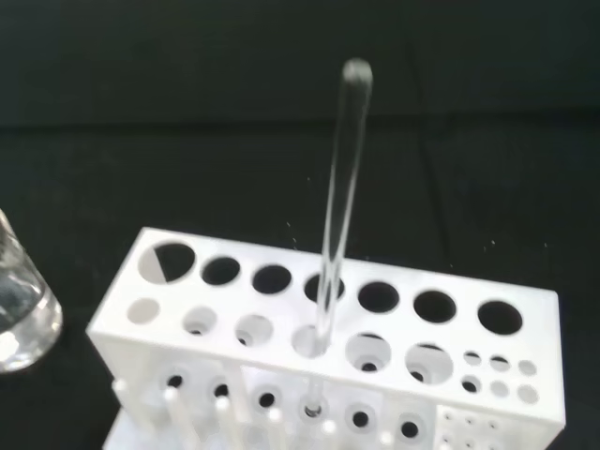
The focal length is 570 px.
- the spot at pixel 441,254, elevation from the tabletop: 0 centimeters
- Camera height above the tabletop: 33 centimeters
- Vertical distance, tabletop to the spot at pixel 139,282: 9 centimeters
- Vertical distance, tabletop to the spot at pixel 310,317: 9 centimeters
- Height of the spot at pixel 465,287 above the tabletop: 9 centimeters
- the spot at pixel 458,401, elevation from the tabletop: 9 centimeters
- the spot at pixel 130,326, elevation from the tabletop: 9 centimeters
